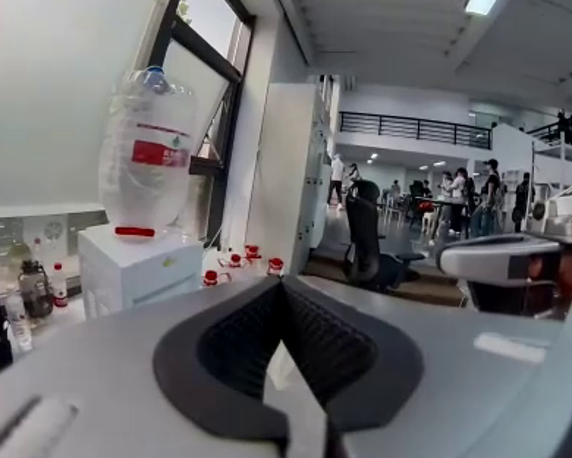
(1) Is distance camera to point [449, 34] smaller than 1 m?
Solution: No
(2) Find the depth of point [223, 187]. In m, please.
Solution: 1.814 m
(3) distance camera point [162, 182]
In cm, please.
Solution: 53.0 cm
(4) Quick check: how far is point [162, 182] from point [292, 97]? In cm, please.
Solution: 137.7 cm
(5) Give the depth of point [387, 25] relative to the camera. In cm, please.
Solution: 158.1 cm
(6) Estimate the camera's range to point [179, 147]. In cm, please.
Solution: 53.6 cm
